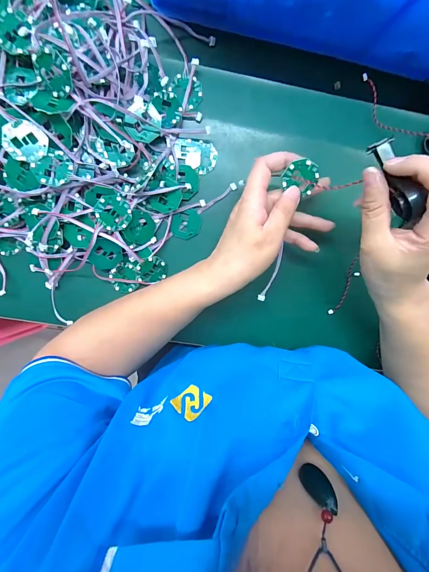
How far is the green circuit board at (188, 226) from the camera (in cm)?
32.2
